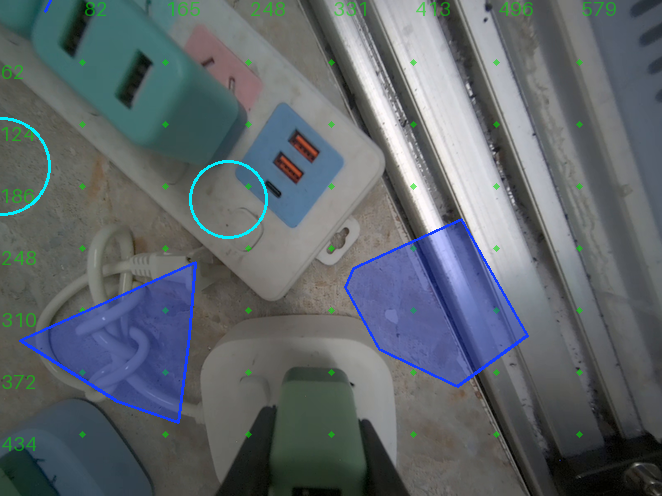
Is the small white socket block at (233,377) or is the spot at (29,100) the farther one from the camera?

The spot at (29,100)

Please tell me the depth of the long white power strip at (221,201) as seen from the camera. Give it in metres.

About 0.118 metres

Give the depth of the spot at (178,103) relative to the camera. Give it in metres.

About 0.071 metres

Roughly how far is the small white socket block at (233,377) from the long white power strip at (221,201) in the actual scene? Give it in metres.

About 0.073 metres

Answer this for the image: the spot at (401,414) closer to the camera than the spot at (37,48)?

No

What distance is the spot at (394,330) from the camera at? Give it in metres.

About 0.155 metres

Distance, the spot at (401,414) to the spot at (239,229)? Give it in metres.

About 0.136 metres

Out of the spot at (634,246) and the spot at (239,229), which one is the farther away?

The spot at (634,246)

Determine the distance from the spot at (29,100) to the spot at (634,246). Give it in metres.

About 0.313 metres

